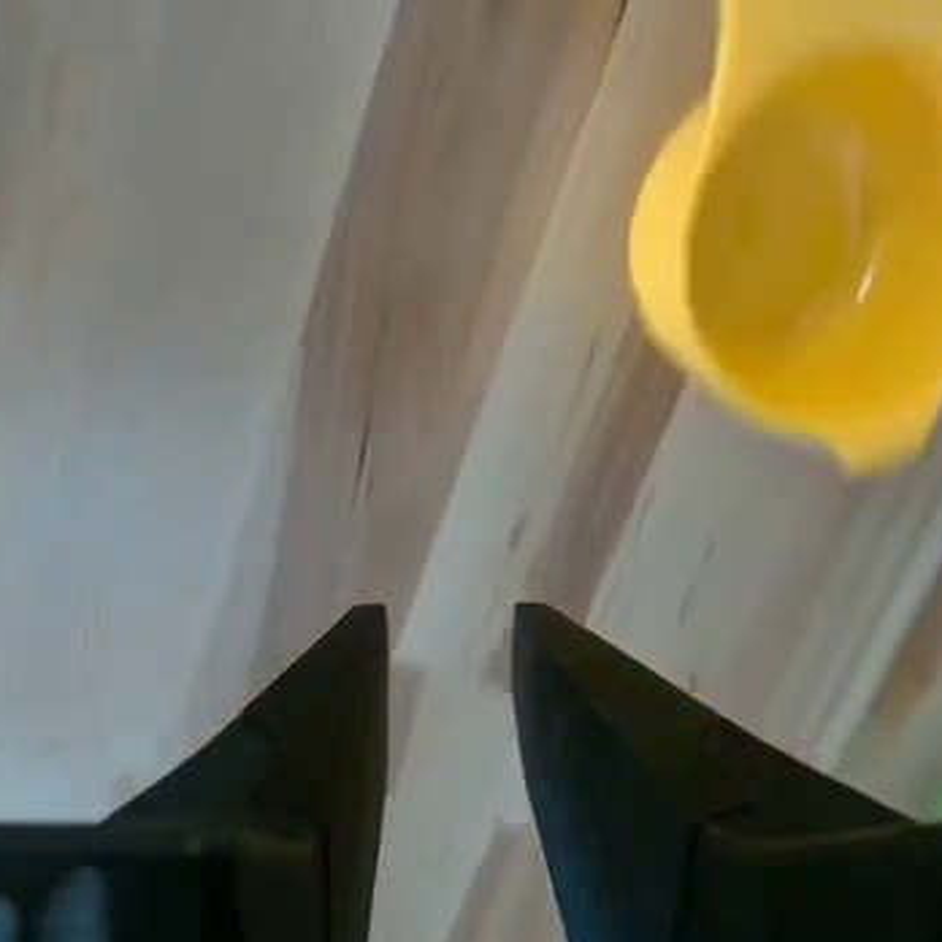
The end effector points straight at the yellow cup at <864, 185> after shifting 3.7 in right and 2.1 in up.
The camera is separated from the yellow cup at <864, 185> by 7.4 in.
